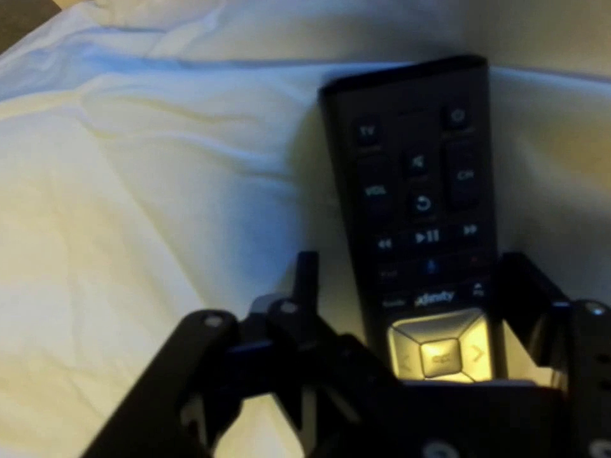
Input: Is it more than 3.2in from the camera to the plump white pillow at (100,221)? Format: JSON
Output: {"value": true}
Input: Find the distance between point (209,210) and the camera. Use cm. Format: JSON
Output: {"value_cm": 16.5}
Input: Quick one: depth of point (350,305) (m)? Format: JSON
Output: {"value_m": 0.167}
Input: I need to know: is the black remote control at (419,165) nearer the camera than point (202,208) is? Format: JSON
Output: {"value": true}
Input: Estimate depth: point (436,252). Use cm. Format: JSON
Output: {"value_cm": 13.8}
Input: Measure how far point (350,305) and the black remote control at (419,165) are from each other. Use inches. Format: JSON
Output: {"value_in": 2.4}
